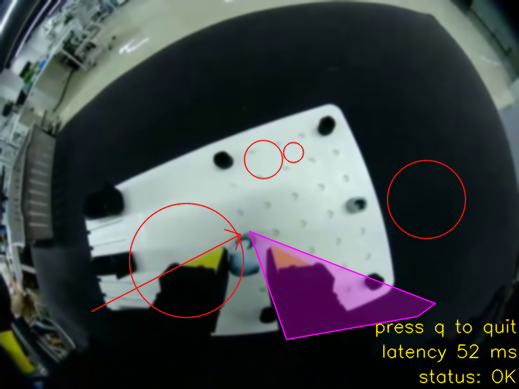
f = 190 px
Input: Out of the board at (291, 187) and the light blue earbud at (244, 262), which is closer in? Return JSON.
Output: {"estimate": "light blue earbud"}
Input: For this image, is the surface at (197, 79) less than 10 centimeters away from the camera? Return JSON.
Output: {"estimate": false}
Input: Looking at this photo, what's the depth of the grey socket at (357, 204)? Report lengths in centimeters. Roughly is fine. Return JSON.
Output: {"estimate_cm": 12}
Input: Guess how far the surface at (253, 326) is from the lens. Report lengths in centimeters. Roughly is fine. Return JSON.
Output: {"estimate_cm": 13}
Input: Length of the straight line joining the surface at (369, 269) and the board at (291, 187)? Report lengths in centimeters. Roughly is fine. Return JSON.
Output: {"estimate_cm": 9}
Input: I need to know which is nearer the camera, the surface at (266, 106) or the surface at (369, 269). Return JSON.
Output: {"estimate": "surface at (369, 269)"}
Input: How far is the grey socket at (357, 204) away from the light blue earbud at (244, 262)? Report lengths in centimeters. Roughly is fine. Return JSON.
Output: {"estimate_cm": 8}
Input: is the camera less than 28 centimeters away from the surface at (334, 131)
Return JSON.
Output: {"estimate": true}
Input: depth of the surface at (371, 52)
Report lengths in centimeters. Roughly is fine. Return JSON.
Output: {"estimate_cm": 14}
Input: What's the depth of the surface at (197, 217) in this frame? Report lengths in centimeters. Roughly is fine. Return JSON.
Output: {"estimate_cm": 14}
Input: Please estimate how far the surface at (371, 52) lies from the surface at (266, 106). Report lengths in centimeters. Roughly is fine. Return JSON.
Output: {"estimate_cm": 14}
